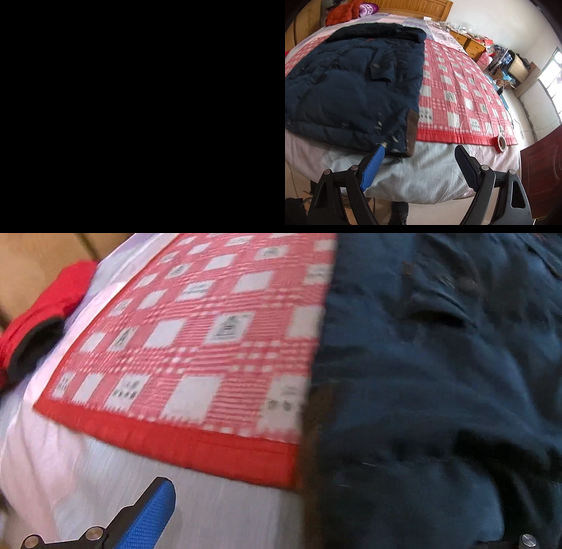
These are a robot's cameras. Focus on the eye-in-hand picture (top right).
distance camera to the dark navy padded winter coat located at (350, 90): 7.7 inches
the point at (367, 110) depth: 7.4 inches
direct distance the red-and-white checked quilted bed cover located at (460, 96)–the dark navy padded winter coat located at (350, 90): 12.5 inches
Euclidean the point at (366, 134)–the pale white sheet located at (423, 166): 4.7 inches
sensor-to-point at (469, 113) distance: 12.1 inches
